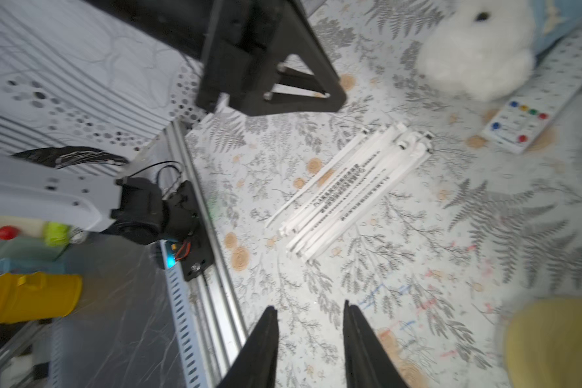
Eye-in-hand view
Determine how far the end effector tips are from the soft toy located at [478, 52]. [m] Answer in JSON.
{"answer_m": 0.313}

